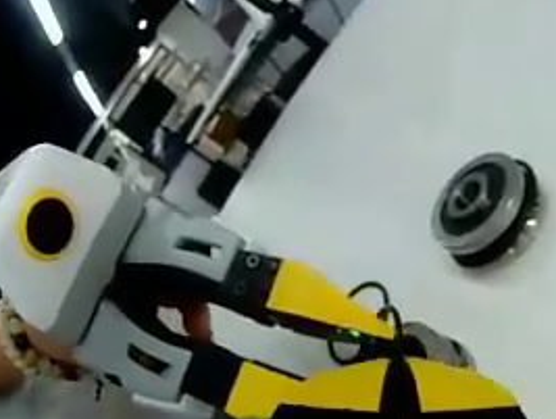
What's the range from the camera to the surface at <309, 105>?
~56.6 cm
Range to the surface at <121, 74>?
~479.0 cm
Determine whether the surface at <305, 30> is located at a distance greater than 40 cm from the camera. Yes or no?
Yes
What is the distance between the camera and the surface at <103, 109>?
~488.0 cm
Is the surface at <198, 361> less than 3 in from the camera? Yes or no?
No
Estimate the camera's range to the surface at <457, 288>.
~15.9 cm
